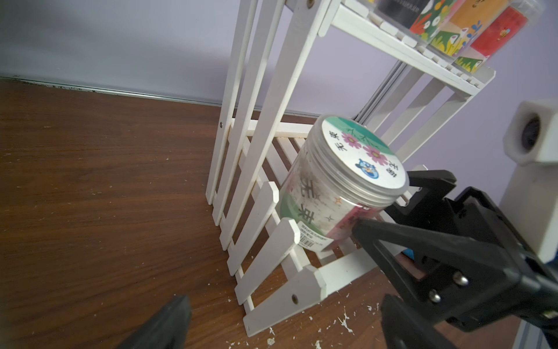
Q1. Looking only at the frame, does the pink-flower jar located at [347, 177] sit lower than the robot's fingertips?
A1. no

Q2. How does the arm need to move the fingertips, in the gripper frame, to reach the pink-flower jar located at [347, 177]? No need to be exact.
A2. right 5 centimetres; up 3 centimetres; forward 6 centimetres

